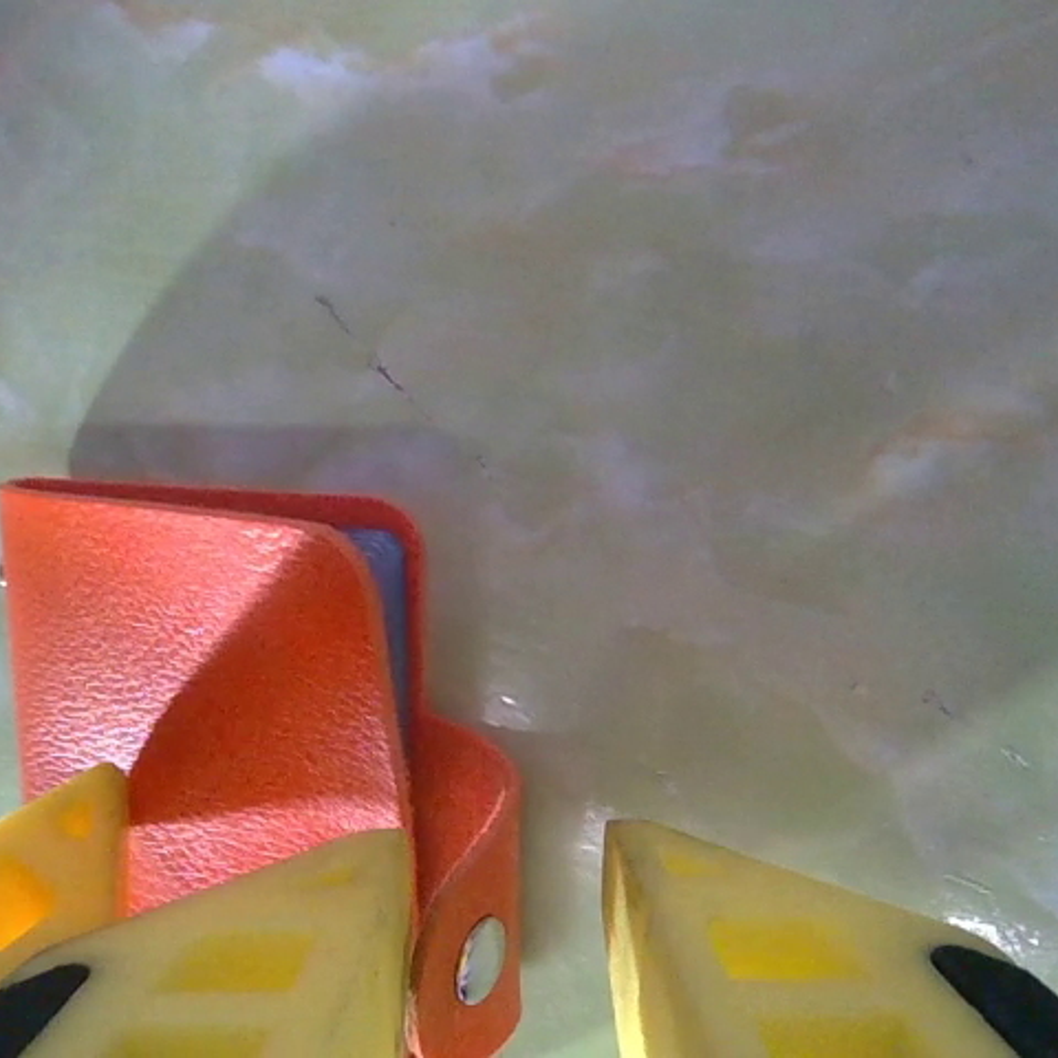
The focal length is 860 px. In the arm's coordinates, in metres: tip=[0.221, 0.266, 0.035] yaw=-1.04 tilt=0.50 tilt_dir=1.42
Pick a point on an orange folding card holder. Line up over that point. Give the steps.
Orange folding card holder: pixel (199, 644)
Going straight down, the gripper lands at: (576, 780)
Gap right in the picture ≈ -0.048 m
Gap up in the picture ≈ 0.020 m
Picture right, in the arm's axes = (cos(yaw), sin(yaw)) = (cos(-1.04), sin(-1.04)) = (0.506, -0.862)
Picture up, in the arm's axes = (-sin(yaw), cos(yaw)) = (0.862, 0.506)
Move = gap right · picture right + gap up · picture up = -0.048 · (0.506, -0.862) + 0.020 · (0.862, 0.506) = (-0.007, 0.051) m
Goal = tip + move = (0.221, 0.266) + (-0.007, 0.051) = (0.214, 0.317) m
Distance to move = √((-0.007)² + 0.051²) = 0.051 m
Lined up before moving (within 0.02 m)? 0.051 ≥ 0.02, so no
